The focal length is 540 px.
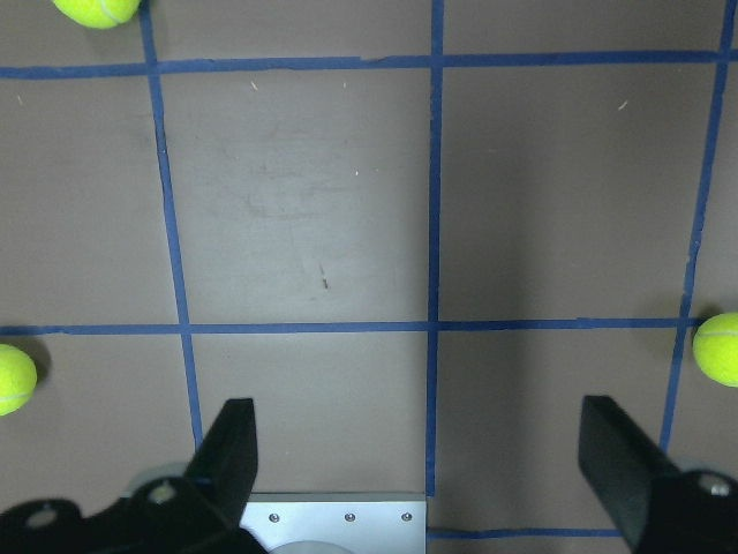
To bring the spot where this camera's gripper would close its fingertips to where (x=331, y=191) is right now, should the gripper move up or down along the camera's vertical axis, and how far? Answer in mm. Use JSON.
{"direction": "up", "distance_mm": 114}

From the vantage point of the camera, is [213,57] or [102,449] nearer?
[213,57]

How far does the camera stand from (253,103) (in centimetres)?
46.1

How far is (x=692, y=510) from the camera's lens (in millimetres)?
92

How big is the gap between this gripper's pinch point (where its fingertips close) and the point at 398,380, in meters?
0.38

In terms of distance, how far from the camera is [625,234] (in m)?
0.49

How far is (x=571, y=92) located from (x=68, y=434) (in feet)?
1.93

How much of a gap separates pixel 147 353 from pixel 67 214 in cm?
14.9

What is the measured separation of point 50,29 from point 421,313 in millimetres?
401

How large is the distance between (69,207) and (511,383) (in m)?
0.45

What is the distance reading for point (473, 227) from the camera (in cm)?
49.2

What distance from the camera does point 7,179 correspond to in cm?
48.0

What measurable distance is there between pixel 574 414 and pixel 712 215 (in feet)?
0.75

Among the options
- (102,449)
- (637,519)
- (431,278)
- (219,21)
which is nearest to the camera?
(637,519)

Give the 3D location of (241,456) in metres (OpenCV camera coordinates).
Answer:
(-0.033, 0.044, 0.130)

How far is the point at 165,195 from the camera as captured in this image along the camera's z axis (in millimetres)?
484

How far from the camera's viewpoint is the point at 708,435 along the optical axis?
552 millimetres

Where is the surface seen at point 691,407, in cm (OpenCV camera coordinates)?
(31.6, 13.4, 54.3)

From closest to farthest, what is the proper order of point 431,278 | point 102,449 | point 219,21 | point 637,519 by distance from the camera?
point 637,519, point 219,21, point 431,278, point 102,449

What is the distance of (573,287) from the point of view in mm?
508

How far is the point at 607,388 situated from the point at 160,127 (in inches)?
19.15

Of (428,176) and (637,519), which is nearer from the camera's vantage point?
(637,519)

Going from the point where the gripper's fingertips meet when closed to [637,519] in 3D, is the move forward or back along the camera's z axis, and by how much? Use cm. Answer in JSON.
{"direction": "back", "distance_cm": 4.8}

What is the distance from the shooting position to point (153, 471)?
56.9 cm

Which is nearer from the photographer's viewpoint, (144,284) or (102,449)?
(144,284)

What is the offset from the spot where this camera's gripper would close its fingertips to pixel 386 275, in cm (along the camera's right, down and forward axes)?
(-0.4, -3.8, 34.6)

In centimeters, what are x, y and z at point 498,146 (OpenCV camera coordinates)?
(10.5, -11.2, 47.0)
